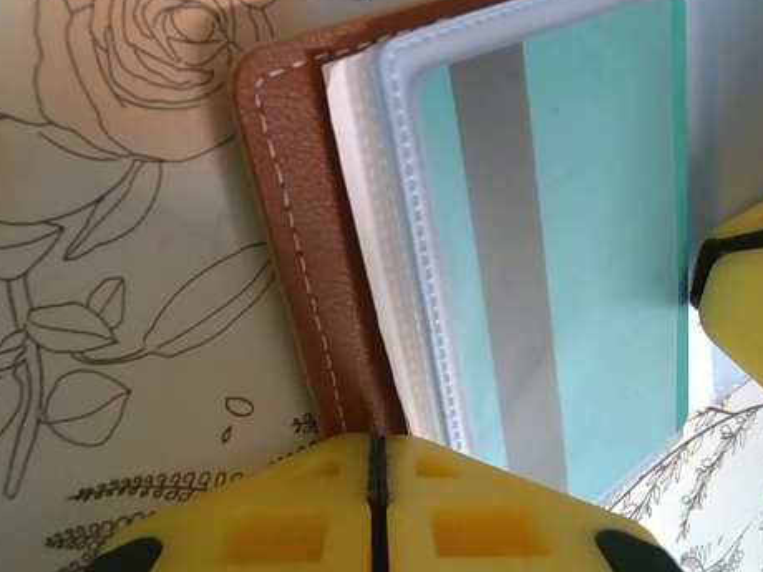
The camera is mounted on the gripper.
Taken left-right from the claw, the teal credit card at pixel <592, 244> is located 3.4 centimetres to the right.
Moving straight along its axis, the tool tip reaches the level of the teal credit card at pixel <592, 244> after 2.1 centimetres.
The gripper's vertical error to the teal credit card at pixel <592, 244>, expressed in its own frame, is 2.5 centimetres up.
